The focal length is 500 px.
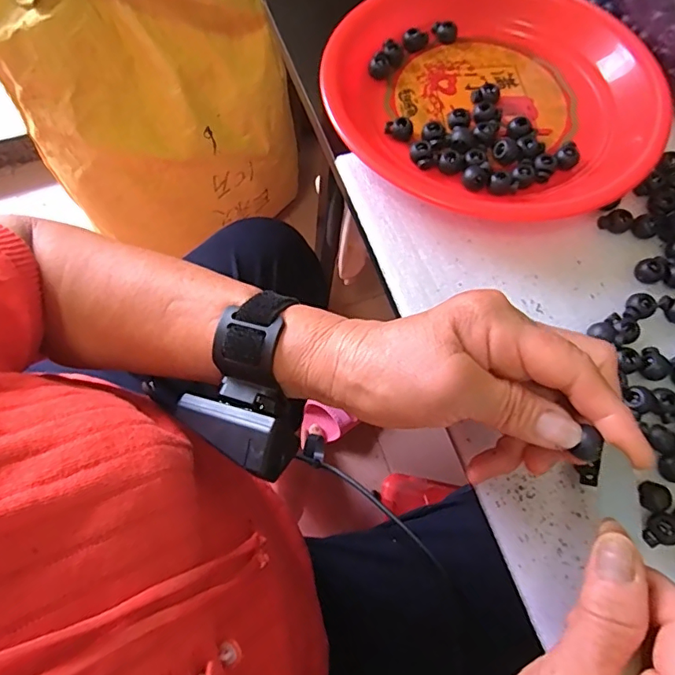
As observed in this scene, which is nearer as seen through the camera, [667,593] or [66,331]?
[667,593]

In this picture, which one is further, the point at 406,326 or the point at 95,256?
the point at 95,256

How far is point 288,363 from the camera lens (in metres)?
0.259

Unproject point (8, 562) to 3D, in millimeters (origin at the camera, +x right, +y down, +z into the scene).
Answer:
(-110, 75, 166)

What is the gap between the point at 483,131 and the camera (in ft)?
1.099

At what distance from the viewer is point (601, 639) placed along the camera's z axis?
20.2 cm

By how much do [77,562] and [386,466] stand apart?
33.89 inches

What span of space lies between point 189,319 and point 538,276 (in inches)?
8.46

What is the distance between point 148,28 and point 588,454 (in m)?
0.807

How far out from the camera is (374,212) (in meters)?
0.322

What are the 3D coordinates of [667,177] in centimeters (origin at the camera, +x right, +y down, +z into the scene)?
(22.0, -10.7, 33.6)

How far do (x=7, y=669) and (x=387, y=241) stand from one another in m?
0.266

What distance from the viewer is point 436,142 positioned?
33.2 cm

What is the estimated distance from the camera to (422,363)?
222 mm

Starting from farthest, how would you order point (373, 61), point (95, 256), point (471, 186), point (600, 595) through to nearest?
1. point (373, 61)
2. point (471, 186)
3. point (95, 256)
4. point (600, 595)

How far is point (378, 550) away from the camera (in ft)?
1.499

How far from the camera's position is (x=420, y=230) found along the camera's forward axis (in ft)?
1.063

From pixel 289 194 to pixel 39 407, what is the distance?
91.3 centimetres

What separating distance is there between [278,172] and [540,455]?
0.827 m

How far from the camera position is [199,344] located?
27.5 centimetres

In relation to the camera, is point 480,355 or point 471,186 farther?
point 471,186

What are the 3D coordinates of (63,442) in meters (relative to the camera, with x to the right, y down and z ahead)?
(-0.115, 0.044, 0.207)

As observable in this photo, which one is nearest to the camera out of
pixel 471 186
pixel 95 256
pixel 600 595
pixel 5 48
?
pixel 600 595
